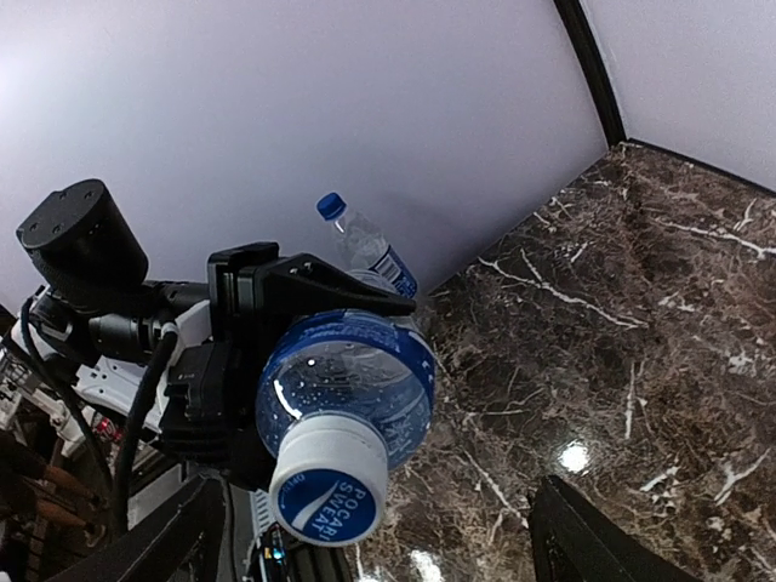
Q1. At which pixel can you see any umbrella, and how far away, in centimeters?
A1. Can't see any umbrella.

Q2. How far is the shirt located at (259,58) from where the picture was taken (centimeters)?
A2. Shirt not found.

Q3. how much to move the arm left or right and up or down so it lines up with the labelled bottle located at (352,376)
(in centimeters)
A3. Left by 0.9 centimeters, then up by 0.2 centimeters.

